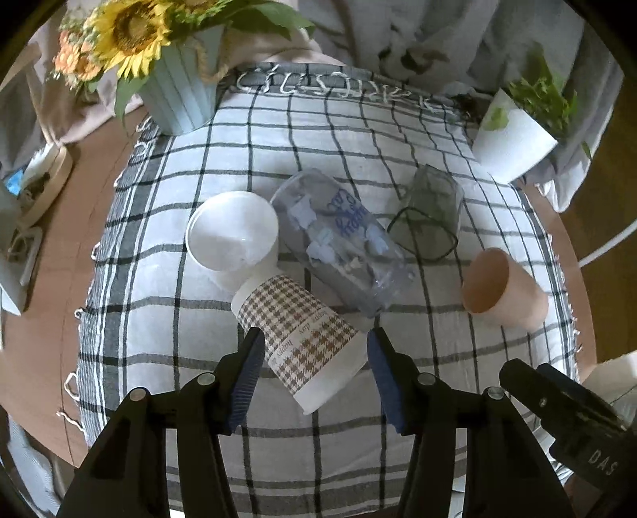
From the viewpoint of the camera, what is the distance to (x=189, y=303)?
7.79 inches

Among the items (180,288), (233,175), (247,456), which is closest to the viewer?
(247,456)

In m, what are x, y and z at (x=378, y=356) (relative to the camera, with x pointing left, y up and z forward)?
(-0.026, -0.036, 0.095)

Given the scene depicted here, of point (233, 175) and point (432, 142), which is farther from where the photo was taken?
point (432, 142)

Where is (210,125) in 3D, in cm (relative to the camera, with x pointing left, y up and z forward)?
(15.7, 21.7, 29.6)

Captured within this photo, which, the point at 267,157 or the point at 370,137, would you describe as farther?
the point at 370,137

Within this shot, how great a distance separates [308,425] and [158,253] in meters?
0.21

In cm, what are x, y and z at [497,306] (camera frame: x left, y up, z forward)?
(-16.7, -3.3, 17.7)

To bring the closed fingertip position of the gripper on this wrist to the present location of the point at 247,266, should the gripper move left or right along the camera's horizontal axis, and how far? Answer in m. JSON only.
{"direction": "left", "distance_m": 0.044}

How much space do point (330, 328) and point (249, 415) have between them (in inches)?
4.20

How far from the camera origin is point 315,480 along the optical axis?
0.497 feet

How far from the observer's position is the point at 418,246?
0.830 feet

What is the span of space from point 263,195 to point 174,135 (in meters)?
0.20

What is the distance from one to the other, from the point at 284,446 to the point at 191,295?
0.505 ft

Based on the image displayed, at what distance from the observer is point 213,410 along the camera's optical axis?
0.201 ft

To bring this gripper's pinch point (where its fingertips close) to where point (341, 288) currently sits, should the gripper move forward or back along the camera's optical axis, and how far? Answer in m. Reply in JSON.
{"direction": "forward", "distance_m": 0.052}

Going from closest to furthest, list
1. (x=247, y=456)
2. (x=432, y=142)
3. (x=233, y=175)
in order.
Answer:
(x=247, y=456), (x=233, y=175), (x=432, y=142)

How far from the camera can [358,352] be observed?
13.7 centimetres

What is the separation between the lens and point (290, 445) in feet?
0.54

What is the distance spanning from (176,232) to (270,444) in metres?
0.22

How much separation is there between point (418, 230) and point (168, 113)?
36.2 cm

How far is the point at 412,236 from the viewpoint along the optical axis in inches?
10.12

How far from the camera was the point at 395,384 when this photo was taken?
0.07 meters

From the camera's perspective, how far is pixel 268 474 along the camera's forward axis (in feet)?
0.49

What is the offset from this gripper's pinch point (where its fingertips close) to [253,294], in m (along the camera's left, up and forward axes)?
(0.041, 0.019, 0.029)

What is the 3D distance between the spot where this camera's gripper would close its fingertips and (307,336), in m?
0.01

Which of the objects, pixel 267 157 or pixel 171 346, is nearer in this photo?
pixel 171 346
